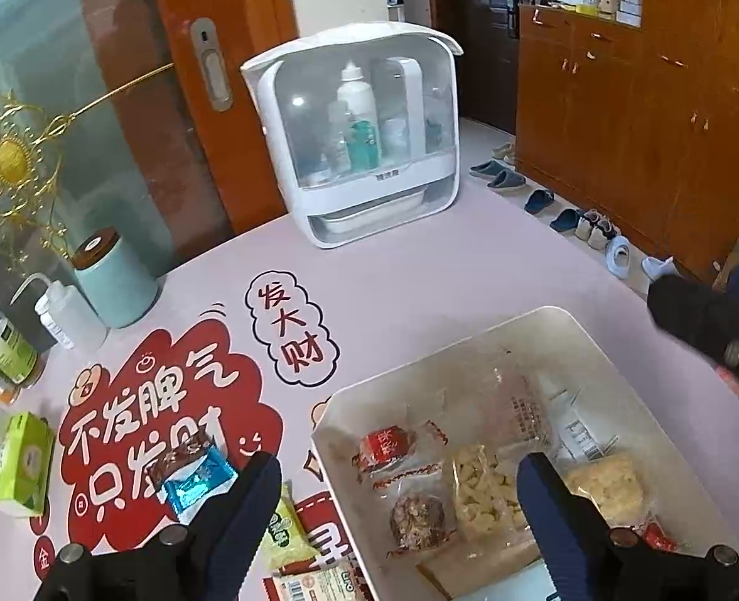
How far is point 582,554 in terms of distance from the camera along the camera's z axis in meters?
0.060

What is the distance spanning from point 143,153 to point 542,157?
79.37 inches

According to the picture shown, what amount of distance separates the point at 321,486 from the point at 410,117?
1.484 ft

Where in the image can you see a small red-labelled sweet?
[388,445]

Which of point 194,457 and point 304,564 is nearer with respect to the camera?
point 304,564

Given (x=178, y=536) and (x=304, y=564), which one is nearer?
(x=178, y=536)

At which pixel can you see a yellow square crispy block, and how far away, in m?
(611,486), 0.230 m

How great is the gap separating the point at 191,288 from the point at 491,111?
290.9 centimetres

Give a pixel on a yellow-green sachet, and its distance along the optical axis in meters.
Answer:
(284, 533), 0.279 meters

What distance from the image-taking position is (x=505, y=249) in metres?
0.522

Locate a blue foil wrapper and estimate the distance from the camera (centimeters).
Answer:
(193,476), 31.7 centimeters

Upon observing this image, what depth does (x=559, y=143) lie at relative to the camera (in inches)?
69.72

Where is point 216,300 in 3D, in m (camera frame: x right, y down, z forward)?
(-0.222, -0.005, 0.534)

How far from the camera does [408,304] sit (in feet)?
1.542

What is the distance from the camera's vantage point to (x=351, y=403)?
30.2 centimetres

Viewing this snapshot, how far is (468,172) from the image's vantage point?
2229 millimetres

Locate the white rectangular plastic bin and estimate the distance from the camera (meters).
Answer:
(564,356), 0.329 meters

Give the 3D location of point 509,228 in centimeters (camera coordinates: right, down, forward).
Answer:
(20.9, -11.4, 55.4)

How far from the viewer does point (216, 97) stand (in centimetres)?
51.3

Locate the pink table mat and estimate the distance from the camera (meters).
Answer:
[429, 272], 0.507 meters

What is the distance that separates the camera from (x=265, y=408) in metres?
0.393

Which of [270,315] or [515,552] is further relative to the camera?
[270,315]

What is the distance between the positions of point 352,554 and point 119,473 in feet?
0.971
